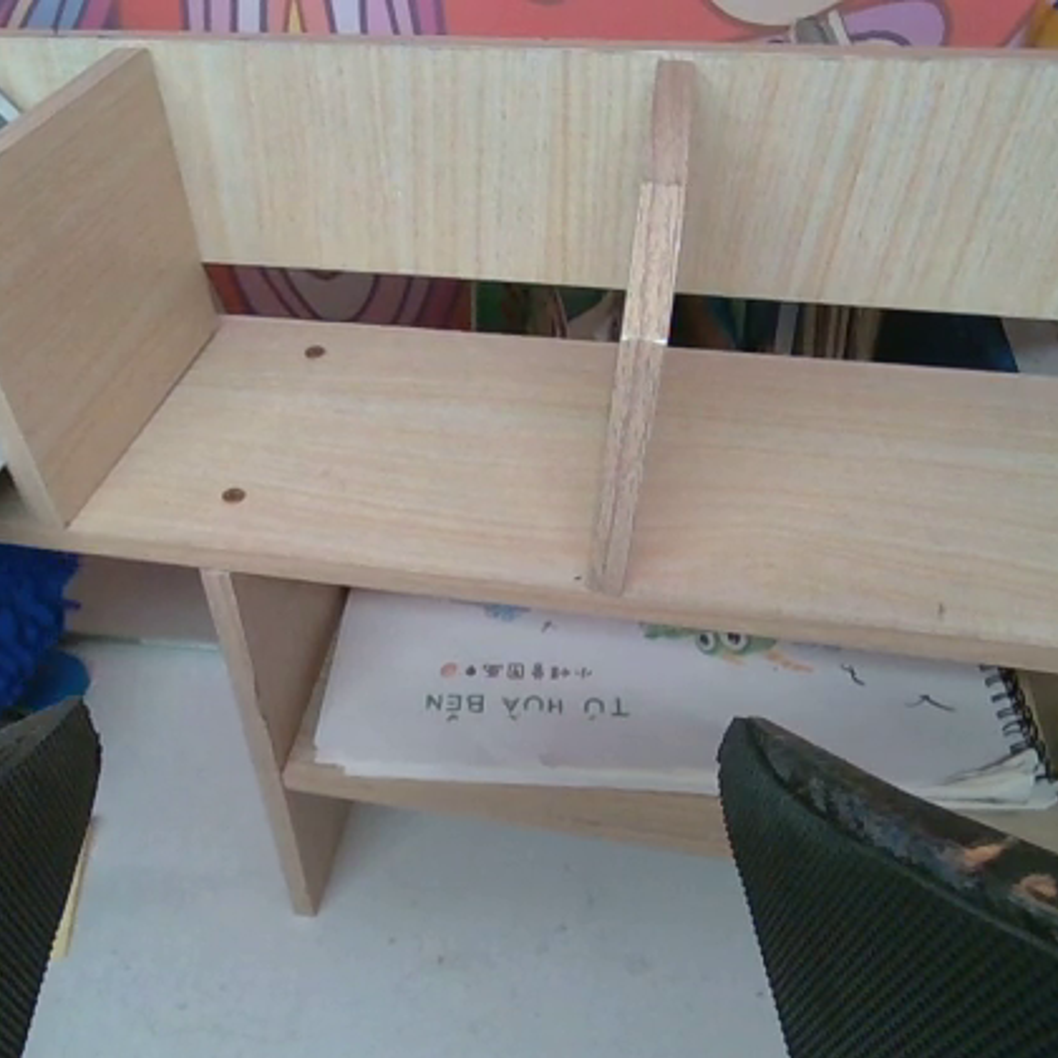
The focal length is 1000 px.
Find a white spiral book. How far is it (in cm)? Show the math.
Position in the image: (447, 691)
Opposite edges: (327, 680), (1036, 735)
Apparent span = √((1036 − 327)² + (735 − 680)²) = 711 px
Actual span ≈ 28.6 cm
Depth = focal length × actual span / apparent span = 1000 × 28.6 / 711 = 40.2 cm
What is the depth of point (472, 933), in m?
0.49
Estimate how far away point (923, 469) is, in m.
0.34
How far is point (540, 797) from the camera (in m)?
0.40
